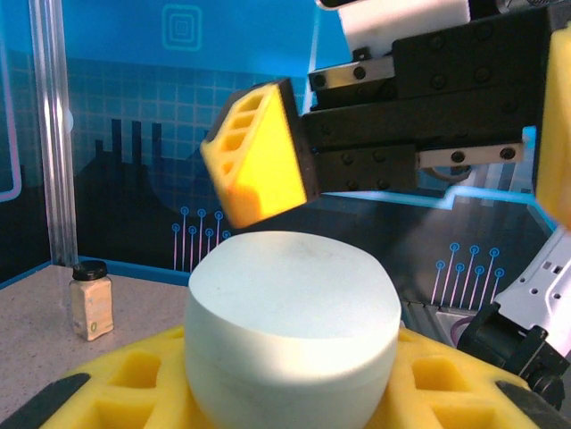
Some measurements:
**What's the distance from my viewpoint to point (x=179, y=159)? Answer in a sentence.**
I'd estimate 27.2in.

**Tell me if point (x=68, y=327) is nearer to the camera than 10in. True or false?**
False.

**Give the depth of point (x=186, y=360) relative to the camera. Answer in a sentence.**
I'd estimate 2.4in.

